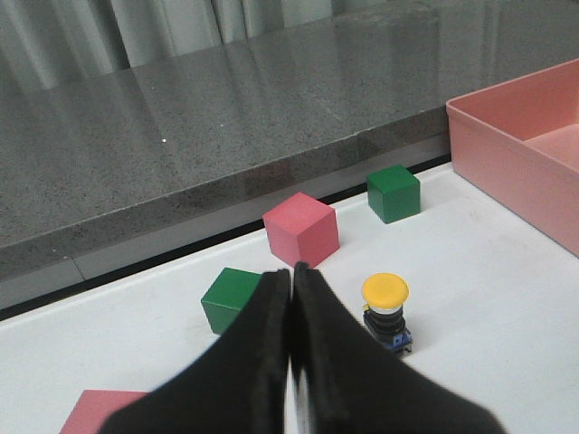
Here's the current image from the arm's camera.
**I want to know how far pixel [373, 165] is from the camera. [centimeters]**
Around 60.1 cm.

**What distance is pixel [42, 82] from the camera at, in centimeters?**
Roughly 101.5 cm.

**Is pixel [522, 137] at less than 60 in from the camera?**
yes

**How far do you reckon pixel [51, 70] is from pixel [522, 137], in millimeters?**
About 968 mm.

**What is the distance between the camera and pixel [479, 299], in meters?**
That's 0.438 m.

